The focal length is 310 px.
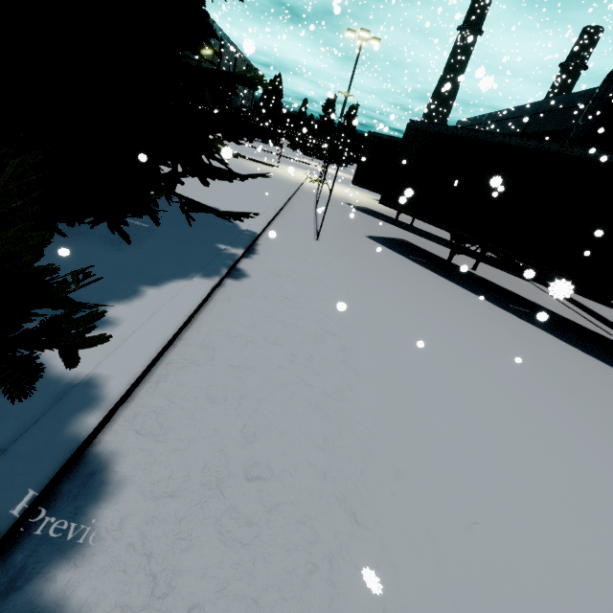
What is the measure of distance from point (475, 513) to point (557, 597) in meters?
0.70

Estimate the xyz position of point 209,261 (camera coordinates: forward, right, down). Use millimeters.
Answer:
(5523, -1752, -803)

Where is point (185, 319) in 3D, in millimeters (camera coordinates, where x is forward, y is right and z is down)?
(3812, -1507, 161)

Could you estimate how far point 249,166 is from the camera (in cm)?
2219

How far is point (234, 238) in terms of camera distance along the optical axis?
696cm

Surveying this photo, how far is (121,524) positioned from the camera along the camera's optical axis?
1.97 metres

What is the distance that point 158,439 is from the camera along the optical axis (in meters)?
2.54

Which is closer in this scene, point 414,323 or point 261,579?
point 261,579

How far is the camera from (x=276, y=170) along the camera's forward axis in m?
23.4

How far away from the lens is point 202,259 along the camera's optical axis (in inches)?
218

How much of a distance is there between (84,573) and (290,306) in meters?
3.92

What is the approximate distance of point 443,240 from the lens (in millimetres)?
16844

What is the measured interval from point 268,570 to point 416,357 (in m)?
3.80

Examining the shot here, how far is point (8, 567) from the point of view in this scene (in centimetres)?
168

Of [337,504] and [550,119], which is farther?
[550,119]

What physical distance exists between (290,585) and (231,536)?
478 millimetres

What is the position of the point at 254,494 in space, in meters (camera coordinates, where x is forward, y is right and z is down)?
(2.36, -0.40, 1.45)

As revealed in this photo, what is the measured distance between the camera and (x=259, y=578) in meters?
1.92

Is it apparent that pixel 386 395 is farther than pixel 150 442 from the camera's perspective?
Yes

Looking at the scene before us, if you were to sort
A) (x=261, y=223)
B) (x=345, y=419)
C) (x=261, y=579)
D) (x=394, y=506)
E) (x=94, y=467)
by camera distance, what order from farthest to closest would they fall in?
(x=261, y=223) > (x=345, y=419) > (x=394, y=506) > (x=94, y=467) > (x=261, y=579)

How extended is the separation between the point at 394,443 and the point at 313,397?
0.99 m

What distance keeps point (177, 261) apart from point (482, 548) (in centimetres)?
528

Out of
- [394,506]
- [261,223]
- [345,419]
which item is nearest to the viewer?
[394,506]
